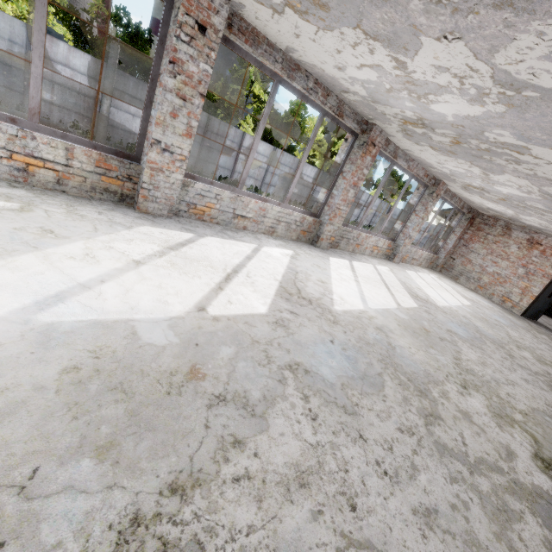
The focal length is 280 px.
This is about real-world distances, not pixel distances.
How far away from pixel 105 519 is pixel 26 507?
0.30 metres

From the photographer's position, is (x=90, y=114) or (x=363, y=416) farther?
(x=90, y=114)

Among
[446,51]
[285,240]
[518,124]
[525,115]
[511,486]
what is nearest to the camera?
[511,486]

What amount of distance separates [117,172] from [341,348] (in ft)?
13.6

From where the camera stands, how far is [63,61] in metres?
13.3

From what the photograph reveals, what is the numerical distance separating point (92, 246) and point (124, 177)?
5.89 feet

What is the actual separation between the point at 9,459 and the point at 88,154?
13.1 ft

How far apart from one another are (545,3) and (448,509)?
3523mm

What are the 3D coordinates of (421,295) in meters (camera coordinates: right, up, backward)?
(3.92, -0.52, -7.44)

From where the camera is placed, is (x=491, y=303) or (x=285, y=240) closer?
(x=285, y=240)

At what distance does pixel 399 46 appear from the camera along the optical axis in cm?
309

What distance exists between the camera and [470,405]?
3.24 m

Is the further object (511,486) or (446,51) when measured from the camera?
(446,51)

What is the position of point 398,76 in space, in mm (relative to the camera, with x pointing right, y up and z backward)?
(1674, 2720, -3760)

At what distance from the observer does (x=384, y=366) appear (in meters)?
3.24

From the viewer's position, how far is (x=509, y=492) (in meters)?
2.25

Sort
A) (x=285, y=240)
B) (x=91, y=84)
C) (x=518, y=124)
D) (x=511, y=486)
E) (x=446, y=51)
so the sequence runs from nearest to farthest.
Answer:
(x=511, y=486), (x=446, y=51), (x=518, y=124), (x=285, y=240), (x=91, y=84)

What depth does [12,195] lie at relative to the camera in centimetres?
333

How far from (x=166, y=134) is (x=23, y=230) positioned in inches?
92.0

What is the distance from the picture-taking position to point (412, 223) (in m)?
10.0

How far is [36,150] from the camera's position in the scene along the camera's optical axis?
3.60 meters

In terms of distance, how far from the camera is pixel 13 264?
230cm

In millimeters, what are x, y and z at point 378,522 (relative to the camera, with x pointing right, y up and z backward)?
(597, -1438, -1612)
